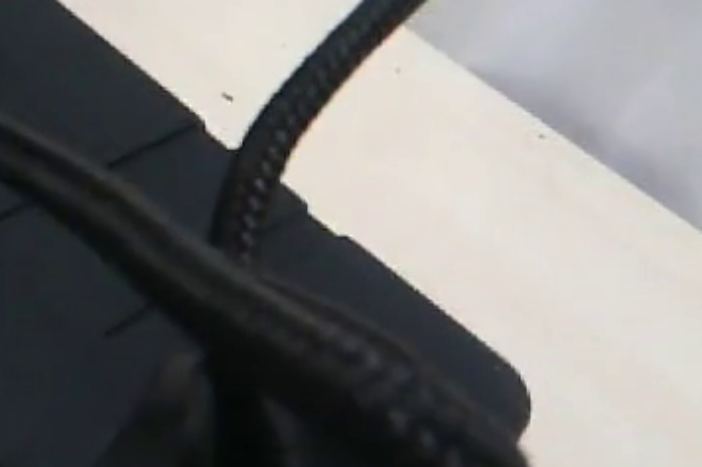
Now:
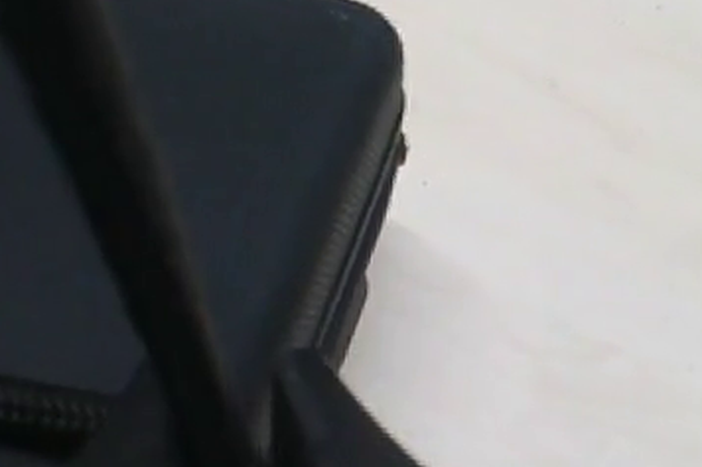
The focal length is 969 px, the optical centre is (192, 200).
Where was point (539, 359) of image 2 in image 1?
out of view
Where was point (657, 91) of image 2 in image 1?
[510, 326]
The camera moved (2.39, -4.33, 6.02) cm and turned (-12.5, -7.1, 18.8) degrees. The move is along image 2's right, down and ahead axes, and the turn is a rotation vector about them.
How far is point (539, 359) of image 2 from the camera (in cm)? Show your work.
Match in image 1: out of view, so can't triangulate
Depth by eye ≈ 21.4 cm
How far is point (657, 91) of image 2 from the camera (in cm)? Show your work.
Match in image 1: (510, 326)
Lens distortion: small
Corrected for the turn = (510, 326) rotated by (12.5, 7.1, -18.8) degrees = (641, -18)
Shift in y = -18 − 91 = -109 px
Pixels from centre = -18 − 200 = -218 px
Depth = (focal length × move down − pixels from centre × move ahead) / shift = (969 × (-4.33) − (-218) × 6.02) / (-109) = (-4195.77 − (-1312.36)) / (-109) = -2883.41 / (-109) = 26.5 cm
